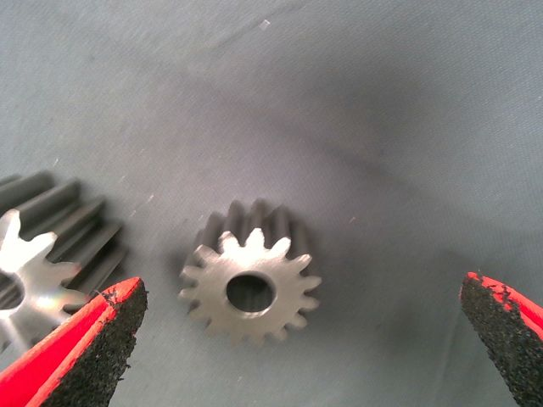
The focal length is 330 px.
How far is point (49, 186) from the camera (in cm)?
10.7
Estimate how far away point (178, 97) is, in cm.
10.1
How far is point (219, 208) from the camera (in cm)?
11.5
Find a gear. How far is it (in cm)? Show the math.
Position in the image: (249, 287)
Endpoints: (246, 337), (257, 201)
Apparent span = sqrt((257 - 246)^2 + (337 - 201)^2) = 136 px
True span: about 4.4 cm
Distance from the camera = focal length * true span / apparent span = 330 * 4.4 / 136 = 10.7 cm
